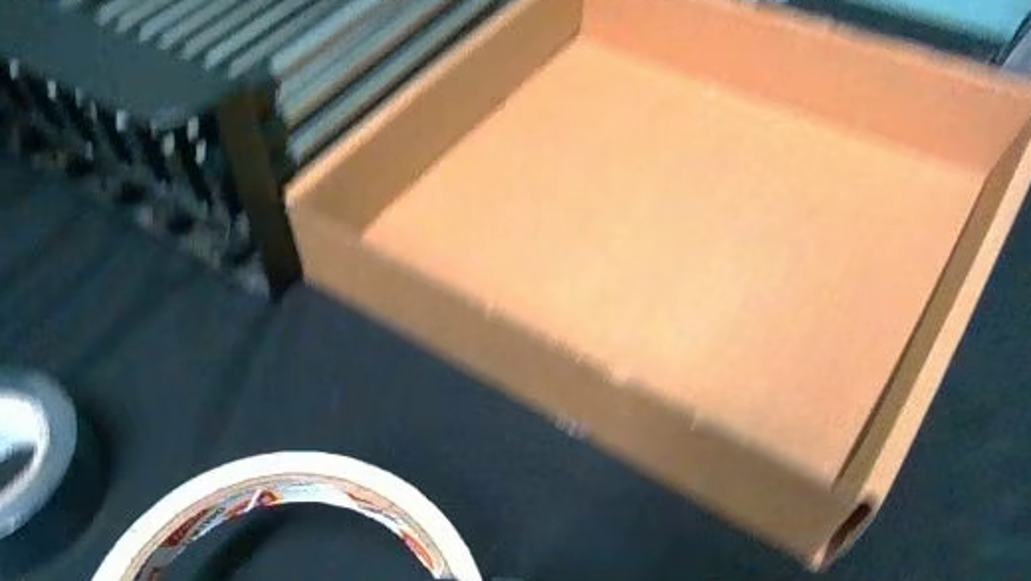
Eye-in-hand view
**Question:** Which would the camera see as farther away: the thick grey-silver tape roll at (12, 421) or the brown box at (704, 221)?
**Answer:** the brown box

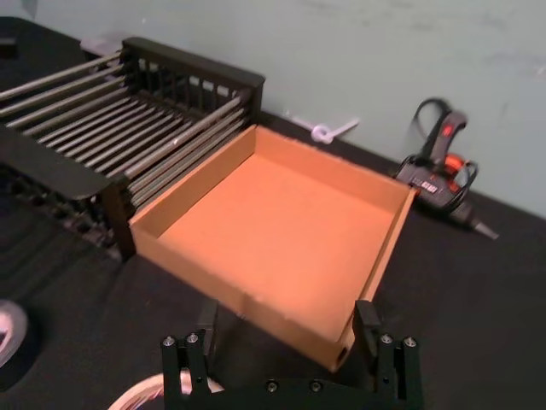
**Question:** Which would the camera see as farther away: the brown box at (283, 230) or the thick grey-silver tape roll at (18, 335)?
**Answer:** the brown box

